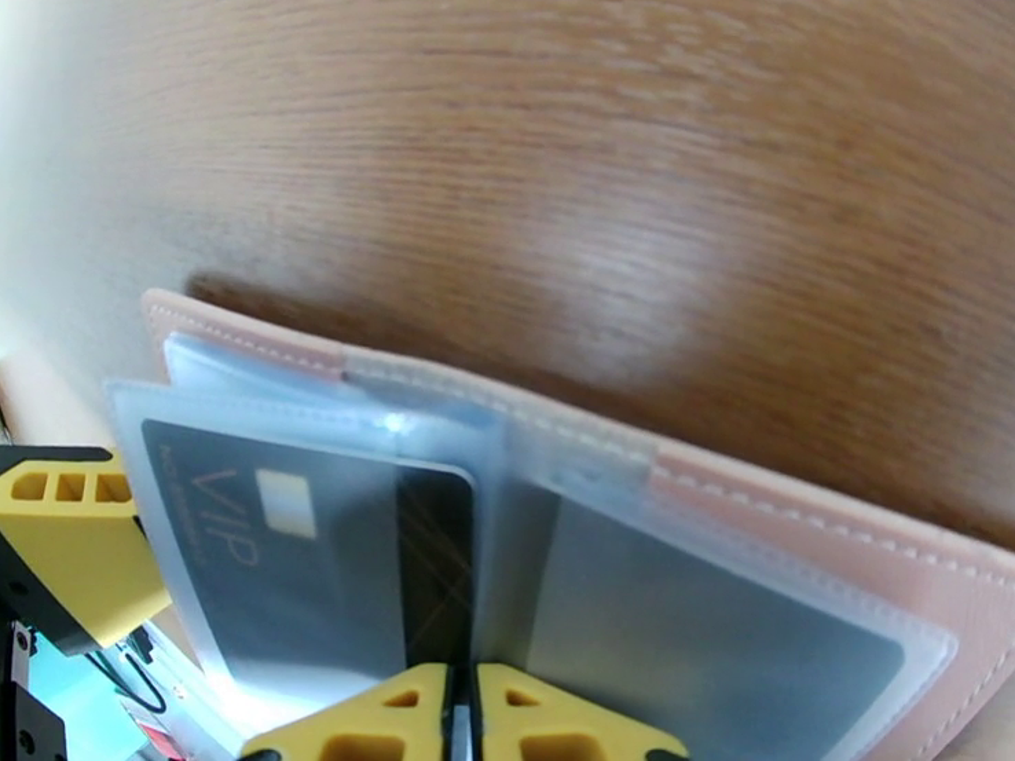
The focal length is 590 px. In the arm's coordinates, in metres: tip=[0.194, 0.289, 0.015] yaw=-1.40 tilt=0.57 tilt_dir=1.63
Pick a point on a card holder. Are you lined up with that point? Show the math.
Card holder: pixel (747, 608)
Where the gripper would land: (491, 671)
Gap right in the picture ≈ 0.035 m
Gap up in the picture ≈ 0.033 m
Picture right, in the arm's axes = (cos(yaw), sin(yaw)) = (cos(-1.40), sin(-1.40)) = (0.170, -0.985)
Picture up, in the arm's axes = (-sin(yaw), cos(yaw)) = (0.985, 0.170)
Move = gap right · picture right + gap up · picture up = 0.035 · (0.170, -0.985) + 0.033 · (0.985, 0.170) = (0.038, -0.029) m
New position = tip + move = (0.194, 0.289) + (0.038, -0.029) = (0.232, 0.260) m
Distance to move = √(0.038² + (-0.029)²) = 0.048 m
Lined up (within 0.02 m)? 0.048 ≥ 0.02, so no
